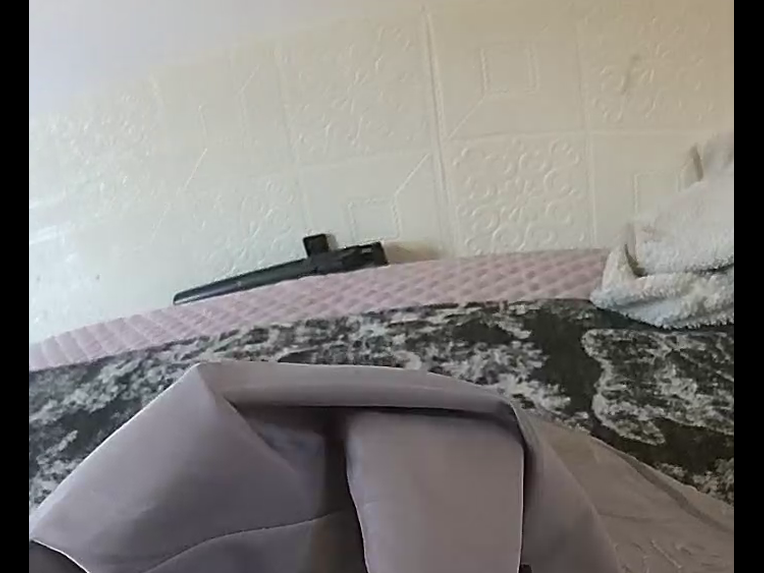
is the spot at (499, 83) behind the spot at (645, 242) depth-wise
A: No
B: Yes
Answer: B
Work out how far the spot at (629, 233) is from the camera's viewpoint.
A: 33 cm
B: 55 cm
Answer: B
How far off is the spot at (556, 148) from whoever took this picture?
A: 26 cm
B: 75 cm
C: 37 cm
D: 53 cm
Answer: B
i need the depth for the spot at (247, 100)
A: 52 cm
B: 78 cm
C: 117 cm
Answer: B
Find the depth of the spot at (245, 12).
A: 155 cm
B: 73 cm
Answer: B
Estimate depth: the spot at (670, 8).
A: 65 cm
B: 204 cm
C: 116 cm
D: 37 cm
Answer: A
